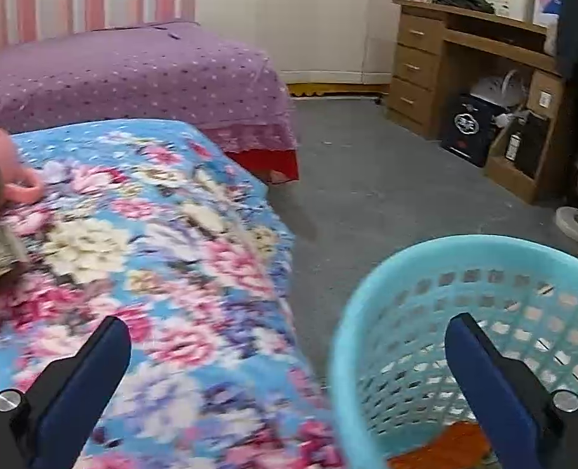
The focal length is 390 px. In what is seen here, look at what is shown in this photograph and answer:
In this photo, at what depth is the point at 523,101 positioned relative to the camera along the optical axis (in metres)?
1.528

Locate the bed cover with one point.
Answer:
[172,264]

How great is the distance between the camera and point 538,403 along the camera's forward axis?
0.066 m

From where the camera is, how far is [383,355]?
0.898 feet

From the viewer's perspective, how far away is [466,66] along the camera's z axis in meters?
1.803

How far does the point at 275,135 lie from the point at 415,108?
130.2 cm

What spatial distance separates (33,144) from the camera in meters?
0.354

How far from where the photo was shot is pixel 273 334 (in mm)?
203

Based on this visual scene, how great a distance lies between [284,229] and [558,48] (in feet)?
4.301

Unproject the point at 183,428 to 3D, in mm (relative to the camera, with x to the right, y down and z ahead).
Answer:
(-43, 81, 145)

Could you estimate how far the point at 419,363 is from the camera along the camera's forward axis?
12.28 inches

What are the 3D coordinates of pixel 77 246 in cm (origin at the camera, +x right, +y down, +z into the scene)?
(-14.0, 1.0, 23.3)

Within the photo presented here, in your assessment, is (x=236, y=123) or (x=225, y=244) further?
(x=236, y=123)

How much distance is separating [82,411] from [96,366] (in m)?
0.013

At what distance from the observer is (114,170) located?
324 mm

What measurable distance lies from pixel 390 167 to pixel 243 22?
1324mm

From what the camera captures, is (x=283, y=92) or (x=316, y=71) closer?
(x=283, y=92)

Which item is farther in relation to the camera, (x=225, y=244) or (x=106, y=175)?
(x=106, y=175)
